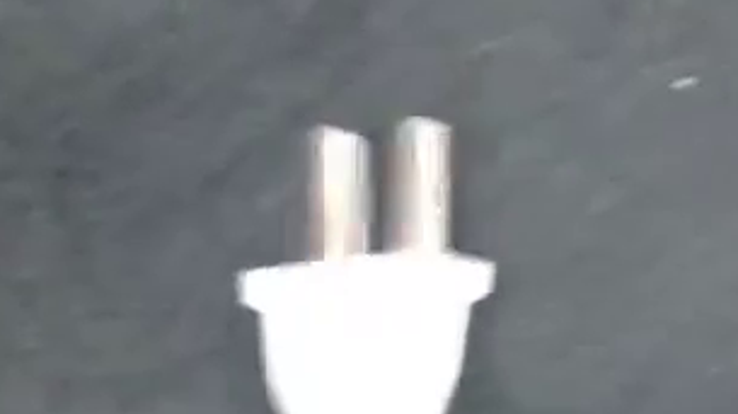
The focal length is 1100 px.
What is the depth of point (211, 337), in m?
0.130
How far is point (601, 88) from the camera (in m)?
0.116
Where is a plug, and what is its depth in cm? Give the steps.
Location: (361, 328)
Endpoints: (266, 381), (465, 332)
Span in pixels = √((465 - 266)² + (381 - 332)²) = 205 px
Physical span ≈ 2.3 cm
Distance from the camera = focal length · physical span / span in pixels = 1100 · 2.3 / 205 = 12.3 cm
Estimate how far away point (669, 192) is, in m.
0.121
